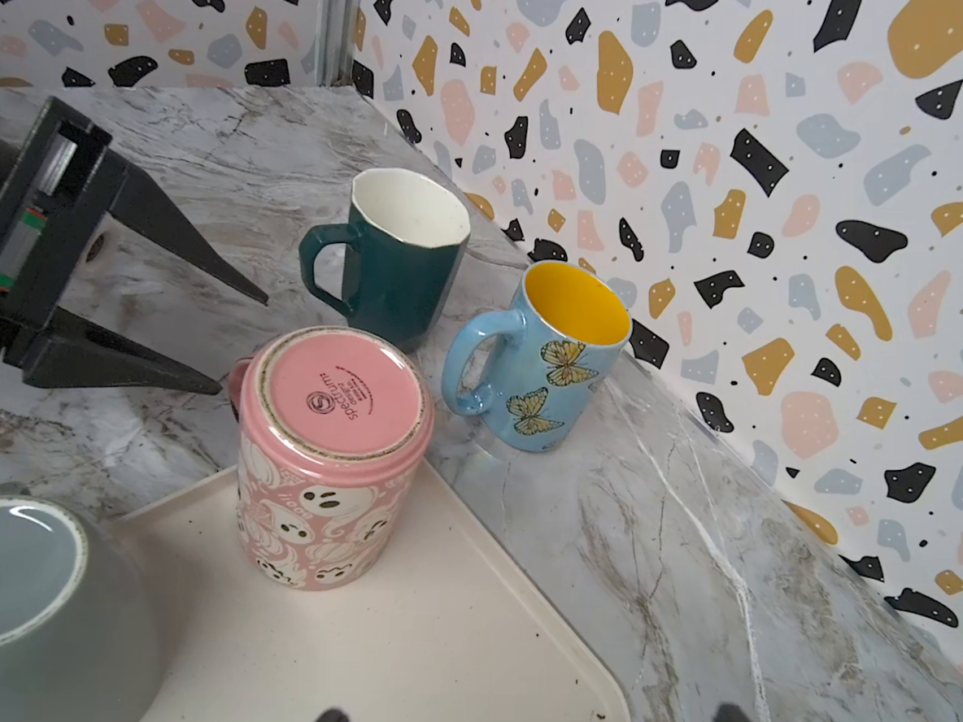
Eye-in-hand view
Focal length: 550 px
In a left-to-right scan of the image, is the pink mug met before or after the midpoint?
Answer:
before
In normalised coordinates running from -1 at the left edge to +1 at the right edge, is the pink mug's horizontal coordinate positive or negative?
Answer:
negative
